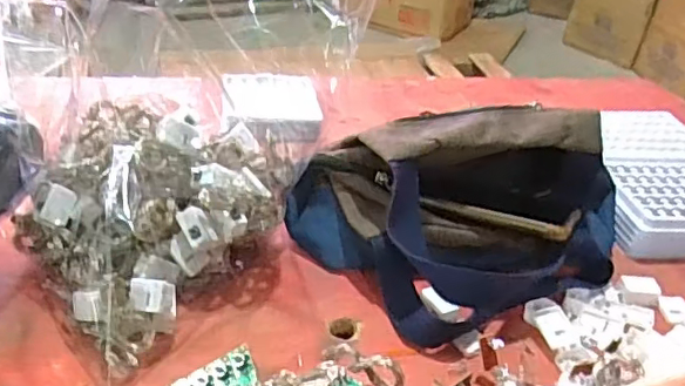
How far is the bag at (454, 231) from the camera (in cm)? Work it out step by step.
Edges: (284, 223), (613, 223)
True size ≈ 23.6 cm
Size in the image = 613 − 284 = 329 px
Focal length ≈ 660 px
Distance from the camera = focal length × true size ÷ size in the image = 660 × 23.6 ÷ 329 = 47.3 cm
